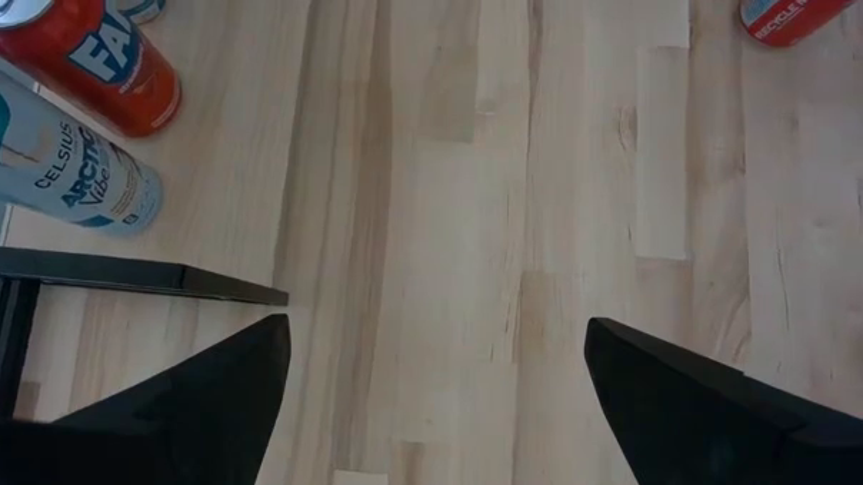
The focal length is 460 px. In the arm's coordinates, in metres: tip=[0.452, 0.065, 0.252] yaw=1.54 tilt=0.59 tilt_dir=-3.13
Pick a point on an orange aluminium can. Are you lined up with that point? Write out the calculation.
Orange aluminium can: at (70, 40)
Spot straight below the gripper: (432, 364)
Gap right in the picture ≈ -0.191 m
Gap up in the picture ≈ 0.163 m
Picture right, in the arm's axes = (cos(yaw), sin(yaw)) = (cos(1.54), sin(1.54)) = (0.031, 1.000)
Picture up, in the arm's axes = (-sin(yaw), cos(yaw)) = (-1.000, 0.031)
Move = gap right × picture right + gap up × picture up = -0.191 × (0.031, 1.000) + 0.163 × (-1.000, 0.031) = (-0.169, -0.186) m
New position = tip + move = (0.452, 0.065) + (-0.169, -0.186) = (0.283, -0.121) m
Distance to move = √((-0.169)² + (-0.186)²) = 0.251 m
Lined up (within 0.02 m)? 0.251 ≥ 0.02, so no
